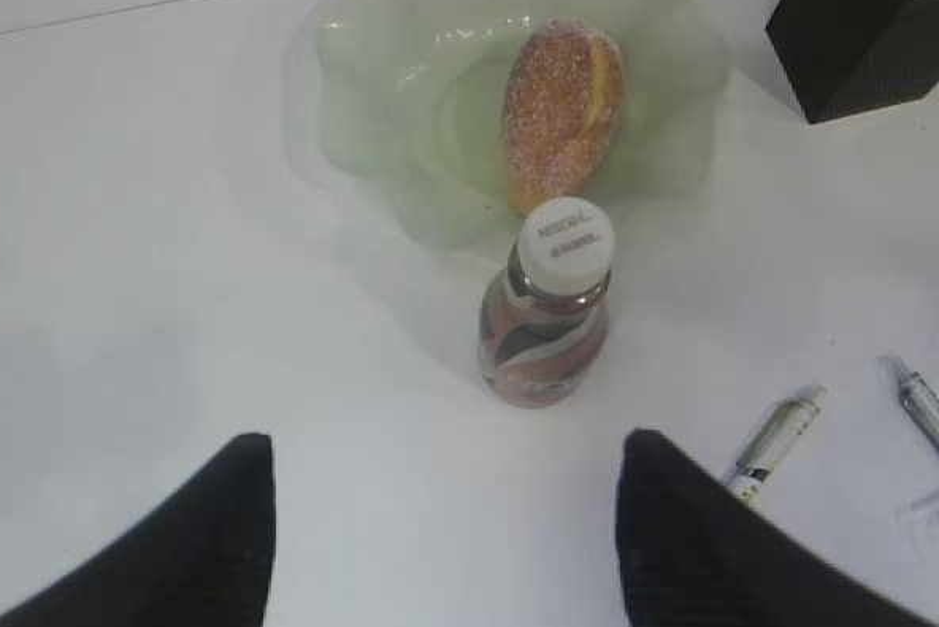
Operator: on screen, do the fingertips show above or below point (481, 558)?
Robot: Above.
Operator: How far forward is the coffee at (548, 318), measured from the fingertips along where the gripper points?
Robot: Approx. 16.4 cm.
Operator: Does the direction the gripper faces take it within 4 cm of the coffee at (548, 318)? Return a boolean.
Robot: False
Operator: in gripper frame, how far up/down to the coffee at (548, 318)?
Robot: 4.3 cm down.
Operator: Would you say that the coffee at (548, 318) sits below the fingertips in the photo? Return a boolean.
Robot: False.
